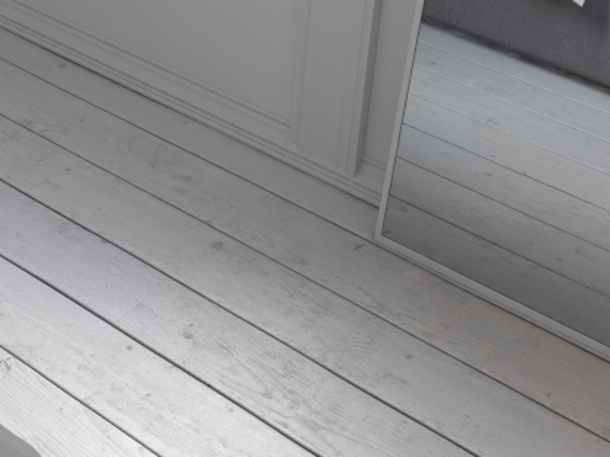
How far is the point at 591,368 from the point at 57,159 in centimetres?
113

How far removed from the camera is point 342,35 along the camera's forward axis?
2.46m

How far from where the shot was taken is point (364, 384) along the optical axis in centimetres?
209

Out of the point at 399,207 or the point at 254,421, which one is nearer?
the point at 254,421

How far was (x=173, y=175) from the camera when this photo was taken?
2592 millimetres

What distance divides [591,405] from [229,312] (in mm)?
614

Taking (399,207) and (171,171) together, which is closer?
(399,207)

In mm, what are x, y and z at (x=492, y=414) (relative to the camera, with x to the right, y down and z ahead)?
(293, 292, 2055)

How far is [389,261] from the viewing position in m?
2.39

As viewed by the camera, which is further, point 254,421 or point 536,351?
point 536,351

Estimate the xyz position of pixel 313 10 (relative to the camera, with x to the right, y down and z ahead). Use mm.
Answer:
(13, -405, 2477)

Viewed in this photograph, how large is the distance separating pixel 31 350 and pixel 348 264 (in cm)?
61

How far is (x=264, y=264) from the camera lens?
2.35 m

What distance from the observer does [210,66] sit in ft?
9.03

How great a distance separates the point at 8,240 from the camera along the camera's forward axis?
92.9 inches

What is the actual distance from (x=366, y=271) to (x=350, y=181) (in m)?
0.28

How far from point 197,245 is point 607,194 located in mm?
731

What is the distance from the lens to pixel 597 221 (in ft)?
7.01

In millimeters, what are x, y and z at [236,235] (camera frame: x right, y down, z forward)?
(-129, 12, 2429)

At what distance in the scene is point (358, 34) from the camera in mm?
2428

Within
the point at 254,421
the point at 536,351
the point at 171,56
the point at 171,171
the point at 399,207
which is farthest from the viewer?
the point at 171,56

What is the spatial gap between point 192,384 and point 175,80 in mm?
967

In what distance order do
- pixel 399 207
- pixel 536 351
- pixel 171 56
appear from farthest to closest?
pixel 171 56 → pixel 399 207 → pixel 536 351
